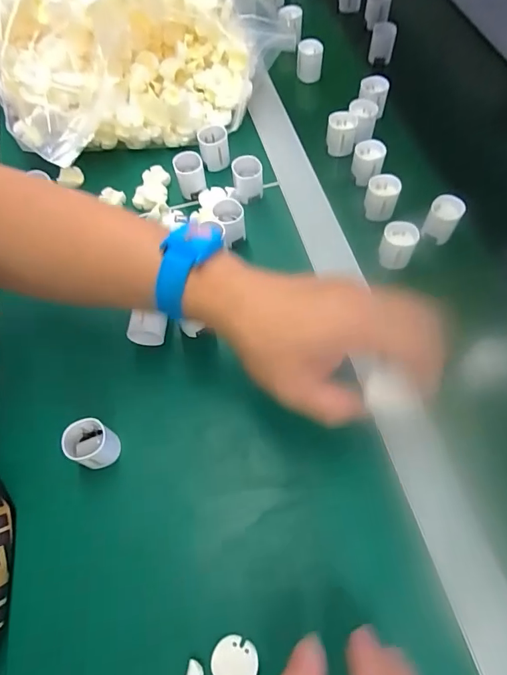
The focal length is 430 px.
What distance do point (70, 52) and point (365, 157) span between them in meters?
0.307

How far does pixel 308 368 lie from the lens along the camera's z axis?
244mm

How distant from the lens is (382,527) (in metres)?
0.297

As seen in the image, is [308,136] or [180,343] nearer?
[180,343]

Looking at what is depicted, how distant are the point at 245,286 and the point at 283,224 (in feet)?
0.800

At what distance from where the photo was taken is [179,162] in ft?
1.398

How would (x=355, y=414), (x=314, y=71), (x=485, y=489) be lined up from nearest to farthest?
(x=355, y=414), (x=314, y=71), (x=485, y=489)

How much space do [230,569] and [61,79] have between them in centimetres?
47.2

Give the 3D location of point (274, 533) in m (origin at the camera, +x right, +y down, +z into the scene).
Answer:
(0.015, 0.138, 0.302)

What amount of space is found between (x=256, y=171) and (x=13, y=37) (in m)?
0.277

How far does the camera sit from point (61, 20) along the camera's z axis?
0.418m

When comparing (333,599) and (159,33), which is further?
(159,33)

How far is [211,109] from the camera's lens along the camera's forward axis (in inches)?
19.59

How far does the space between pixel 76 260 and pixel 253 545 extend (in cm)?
23.2

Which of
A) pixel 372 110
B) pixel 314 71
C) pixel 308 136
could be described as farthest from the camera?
pixel 308 136

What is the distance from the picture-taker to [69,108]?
43.3 cm

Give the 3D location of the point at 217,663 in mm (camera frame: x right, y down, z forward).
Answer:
(-22, 200, 264)

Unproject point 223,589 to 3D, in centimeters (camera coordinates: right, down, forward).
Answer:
(-2.0, 16.8, 28.8)

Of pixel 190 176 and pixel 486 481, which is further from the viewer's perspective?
pixel 486 481

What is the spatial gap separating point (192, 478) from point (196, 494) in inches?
0.51

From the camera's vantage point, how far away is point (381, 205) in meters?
0.420

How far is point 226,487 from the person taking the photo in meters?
0.324

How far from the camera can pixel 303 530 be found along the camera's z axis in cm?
30.2
